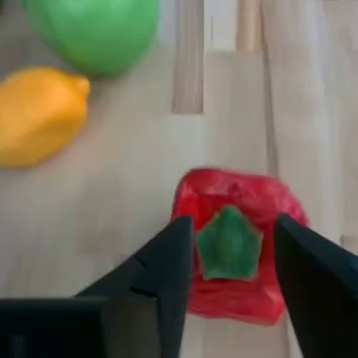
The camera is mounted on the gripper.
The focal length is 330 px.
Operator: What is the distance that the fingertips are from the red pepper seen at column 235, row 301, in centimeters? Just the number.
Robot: 2.7
